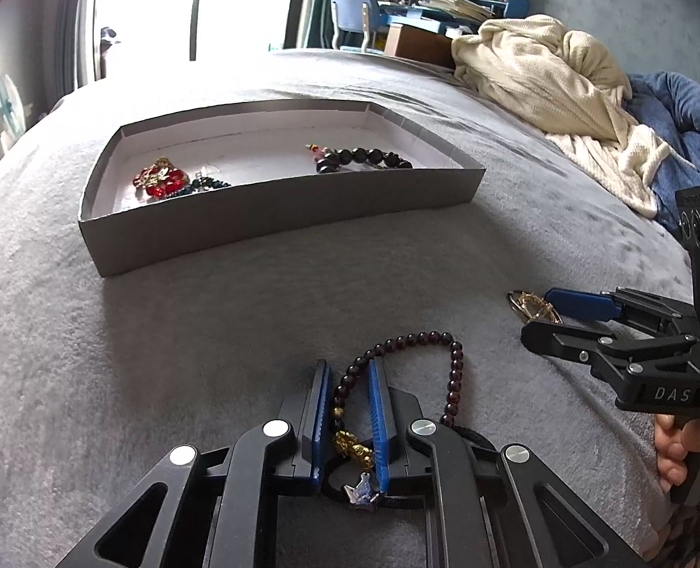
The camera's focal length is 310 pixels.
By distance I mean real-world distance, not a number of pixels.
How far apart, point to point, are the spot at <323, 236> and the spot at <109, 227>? approximately 0.120 meters
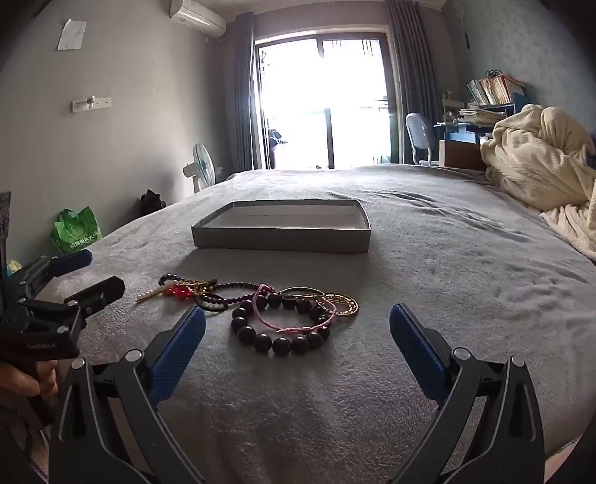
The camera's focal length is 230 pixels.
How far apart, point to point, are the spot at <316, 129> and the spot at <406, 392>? approximately 3.144 meters
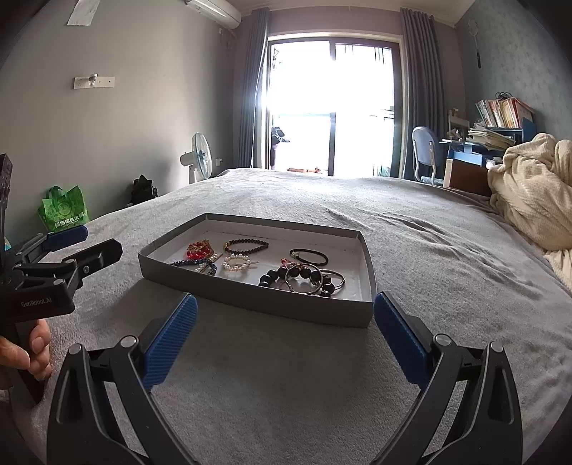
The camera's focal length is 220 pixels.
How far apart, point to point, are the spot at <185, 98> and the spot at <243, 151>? approximately 1.021 meters
